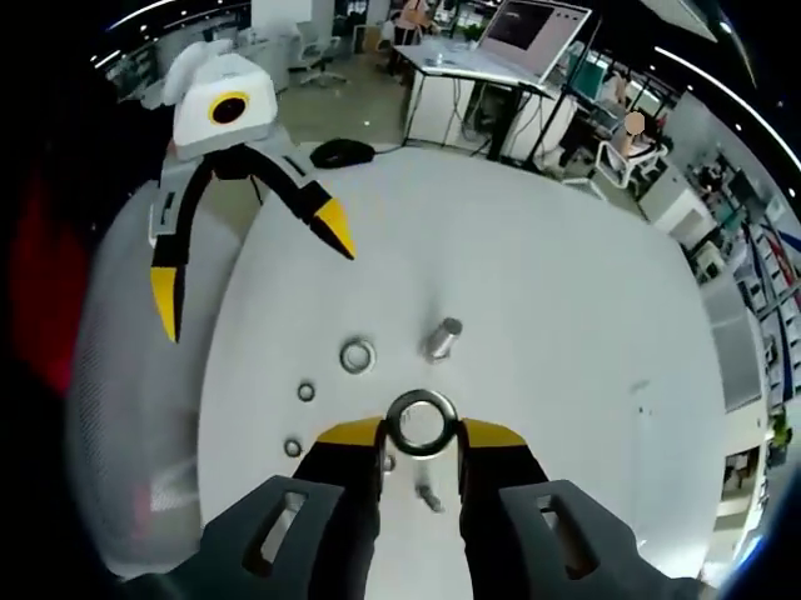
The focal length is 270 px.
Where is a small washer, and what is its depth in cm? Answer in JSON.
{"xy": [357, 355], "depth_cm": 25.5}
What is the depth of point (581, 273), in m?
0.359
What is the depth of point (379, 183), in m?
0.375
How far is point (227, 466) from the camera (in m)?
0.179
